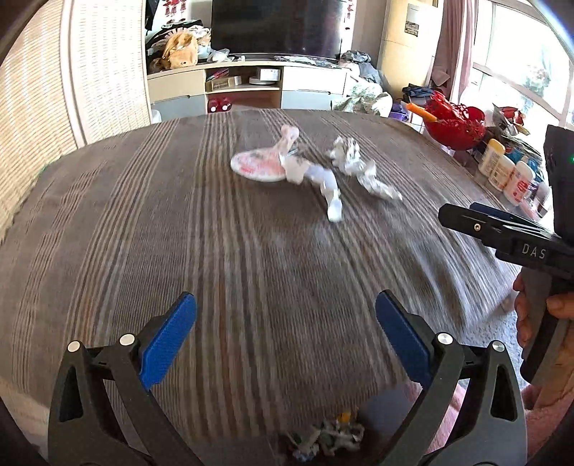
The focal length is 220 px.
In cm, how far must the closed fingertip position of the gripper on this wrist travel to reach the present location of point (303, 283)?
3.1

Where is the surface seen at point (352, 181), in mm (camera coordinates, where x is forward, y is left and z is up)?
(261, -80, 61)

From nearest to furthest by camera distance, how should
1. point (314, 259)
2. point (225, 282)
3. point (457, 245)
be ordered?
point (225, 282) → point (314, 259) → point (457, 245)

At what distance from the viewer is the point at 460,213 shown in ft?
0.414

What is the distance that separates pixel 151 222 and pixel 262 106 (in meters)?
1.515

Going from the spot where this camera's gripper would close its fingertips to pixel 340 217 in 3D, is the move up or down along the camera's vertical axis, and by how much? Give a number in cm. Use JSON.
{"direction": "up", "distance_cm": 4.7}

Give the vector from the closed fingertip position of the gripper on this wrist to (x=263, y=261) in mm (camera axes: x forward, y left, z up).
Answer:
(39, 19, 11)

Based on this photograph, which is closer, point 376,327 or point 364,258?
point 376,327

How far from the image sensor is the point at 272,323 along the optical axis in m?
0.135

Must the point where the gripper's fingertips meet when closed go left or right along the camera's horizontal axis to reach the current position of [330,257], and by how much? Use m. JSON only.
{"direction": "right", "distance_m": 0.035}

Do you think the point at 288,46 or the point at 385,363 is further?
the point at 288,46

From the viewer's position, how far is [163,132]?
346mm

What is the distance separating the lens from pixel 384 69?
1384 mm

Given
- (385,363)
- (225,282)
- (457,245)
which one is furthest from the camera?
(457,245)

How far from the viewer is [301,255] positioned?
177mm

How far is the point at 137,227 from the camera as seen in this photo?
0.593ft

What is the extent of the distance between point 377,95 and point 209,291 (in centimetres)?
175.4

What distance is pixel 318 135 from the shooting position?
1.177 feet

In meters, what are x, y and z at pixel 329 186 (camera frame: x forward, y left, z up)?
(0.206, -0.040, 0.043)

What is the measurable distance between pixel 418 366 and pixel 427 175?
1.114 ft

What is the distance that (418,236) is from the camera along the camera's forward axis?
204mm

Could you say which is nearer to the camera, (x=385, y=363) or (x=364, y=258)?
(x=385, y=363)

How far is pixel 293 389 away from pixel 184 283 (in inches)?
4.17

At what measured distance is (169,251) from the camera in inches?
6.57

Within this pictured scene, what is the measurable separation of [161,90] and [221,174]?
1337mm

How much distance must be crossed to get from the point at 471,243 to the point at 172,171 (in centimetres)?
39.2

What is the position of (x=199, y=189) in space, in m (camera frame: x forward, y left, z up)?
(0.226, 0.097, 0.046)
